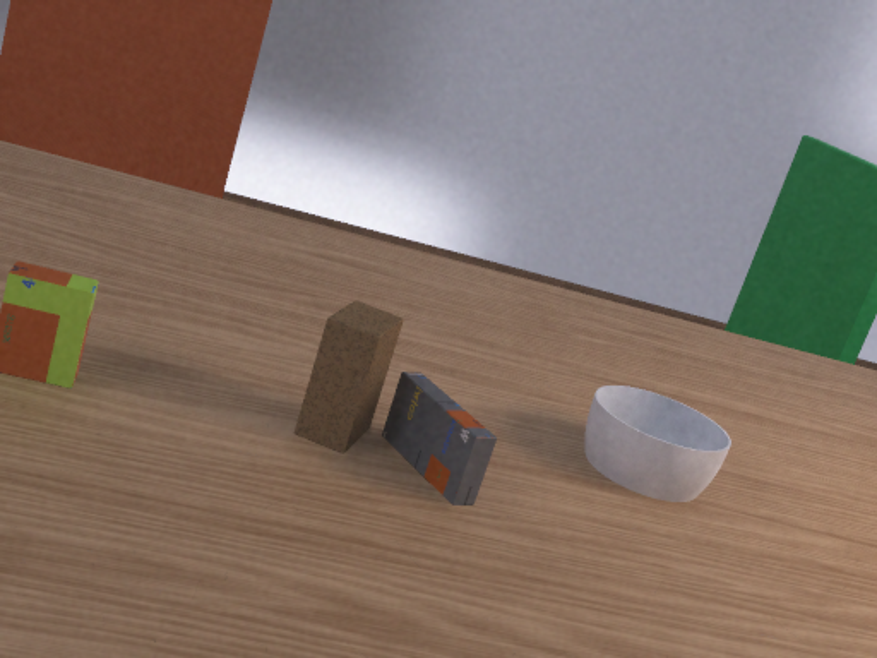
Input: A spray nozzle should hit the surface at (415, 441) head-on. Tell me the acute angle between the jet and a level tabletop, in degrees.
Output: 0°
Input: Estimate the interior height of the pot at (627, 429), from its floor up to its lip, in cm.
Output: 4.2cm
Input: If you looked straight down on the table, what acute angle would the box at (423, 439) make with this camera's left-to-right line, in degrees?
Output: 57°
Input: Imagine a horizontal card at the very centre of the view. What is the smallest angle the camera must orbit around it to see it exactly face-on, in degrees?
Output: 73°
